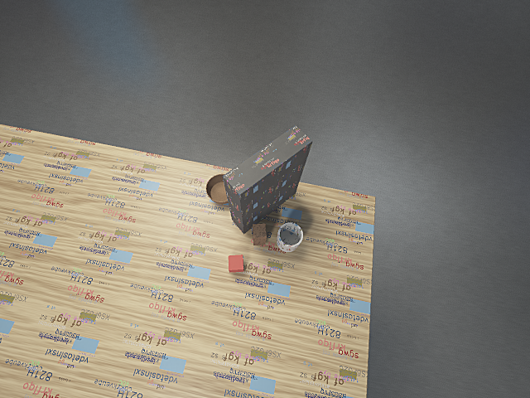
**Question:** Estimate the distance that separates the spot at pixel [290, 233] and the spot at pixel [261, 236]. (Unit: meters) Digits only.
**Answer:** 0.103

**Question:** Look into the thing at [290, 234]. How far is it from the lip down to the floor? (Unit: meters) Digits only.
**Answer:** 0.053

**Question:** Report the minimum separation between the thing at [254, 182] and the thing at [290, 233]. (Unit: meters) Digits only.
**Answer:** 0.055

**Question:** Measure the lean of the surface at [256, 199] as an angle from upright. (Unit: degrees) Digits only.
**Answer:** 0

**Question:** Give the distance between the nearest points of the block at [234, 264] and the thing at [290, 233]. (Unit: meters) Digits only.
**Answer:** 0.089

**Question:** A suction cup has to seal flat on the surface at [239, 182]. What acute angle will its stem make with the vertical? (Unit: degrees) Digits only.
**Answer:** 0

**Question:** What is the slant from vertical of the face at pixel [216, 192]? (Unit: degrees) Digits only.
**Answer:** 90

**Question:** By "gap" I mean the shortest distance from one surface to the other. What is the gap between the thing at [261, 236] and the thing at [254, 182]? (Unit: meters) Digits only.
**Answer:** 0.012

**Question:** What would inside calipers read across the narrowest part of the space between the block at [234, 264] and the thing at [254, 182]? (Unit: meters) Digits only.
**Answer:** 0.058

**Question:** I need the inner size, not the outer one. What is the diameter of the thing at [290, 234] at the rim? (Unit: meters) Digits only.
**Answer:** 0.050

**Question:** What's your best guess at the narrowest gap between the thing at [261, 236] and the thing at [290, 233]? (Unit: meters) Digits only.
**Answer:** 0.027

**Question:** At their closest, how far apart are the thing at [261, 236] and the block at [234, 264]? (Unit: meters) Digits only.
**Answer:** 0.039

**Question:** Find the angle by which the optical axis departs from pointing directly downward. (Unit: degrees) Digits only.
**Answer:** 23

